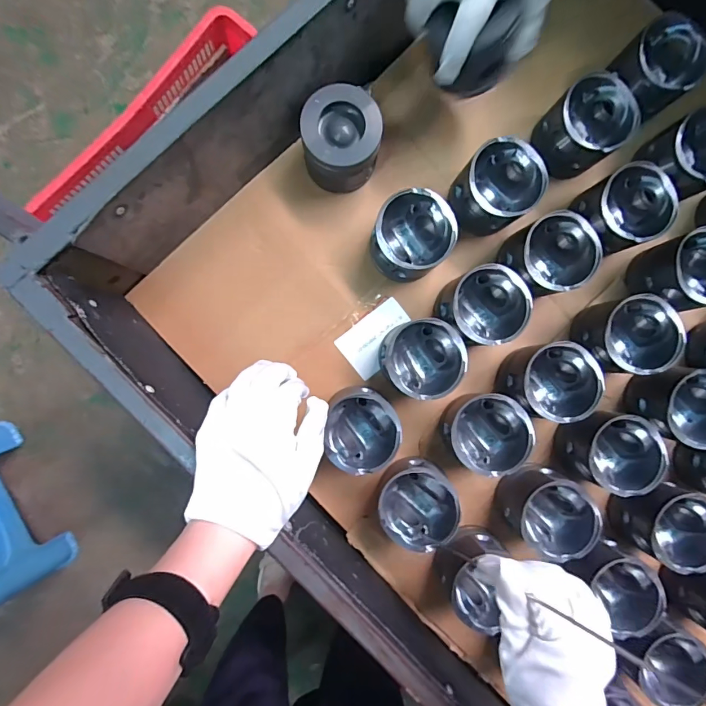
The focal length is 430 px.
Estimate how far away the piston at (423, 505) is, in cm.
48.1
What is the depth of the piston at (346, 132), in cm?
47.7
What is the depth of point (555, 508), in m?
0.450
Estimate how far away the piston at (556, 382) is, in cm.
48.5
